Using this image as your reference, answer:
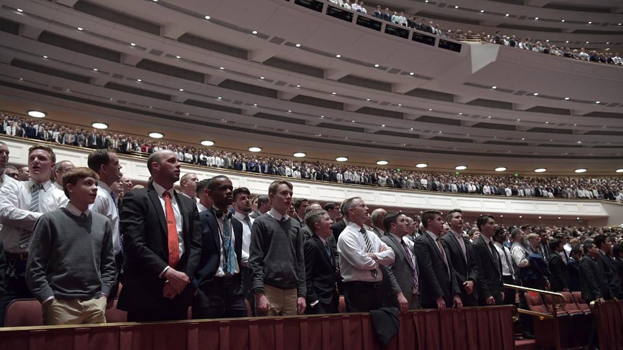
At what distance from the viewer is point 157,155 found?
3.00 m

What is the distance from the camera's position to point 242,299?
3.25m

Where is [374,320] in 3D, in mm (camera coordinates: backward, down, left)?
(-3555, 1071, -460)

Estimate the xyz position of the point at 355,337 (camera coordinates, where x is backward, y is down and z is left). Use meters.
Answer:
(-3.45, 1.16, -0.32)

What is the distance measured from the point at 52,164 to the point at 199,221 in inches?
49.6

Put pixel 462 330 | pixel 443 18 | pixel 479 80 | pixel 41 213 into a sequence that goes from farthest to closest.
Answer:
pixel 443 18 > pixel 479 80 > pixel 462 330 > pixel 41 213

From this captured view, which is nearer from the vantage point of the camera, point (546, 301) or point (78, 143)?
point (546, 301)

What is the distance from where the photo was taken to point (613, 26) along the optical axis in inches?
926

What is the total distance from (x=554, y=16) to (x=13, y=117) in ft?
72.7

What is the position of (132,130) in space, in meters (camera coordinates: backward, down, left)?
(-17.17, -1.58, 6.35)

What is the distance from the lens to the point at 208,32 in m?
13.6

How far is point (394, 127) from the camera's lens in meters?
20.9

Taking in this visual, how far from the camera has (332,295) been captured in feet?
13.2

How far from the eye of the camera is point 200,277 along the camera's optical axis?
3.01m

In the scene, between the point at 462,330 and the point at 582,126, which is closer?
the point at 462,330

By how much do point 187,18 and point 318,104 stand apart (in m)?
7.62

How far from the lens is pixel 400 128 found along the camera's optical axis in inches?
828

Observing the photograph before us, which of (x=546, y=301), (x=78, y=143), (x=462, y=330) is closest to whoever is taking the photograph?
(x=462, y=330)

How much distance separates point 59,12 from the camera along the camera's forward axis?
11.4 meters

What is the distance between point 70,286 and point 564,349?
577cm

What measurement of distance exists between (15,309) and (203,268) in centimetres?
105

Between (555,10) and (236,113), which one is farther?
(555,10)

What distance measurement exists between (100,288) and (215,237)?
0.77 metres
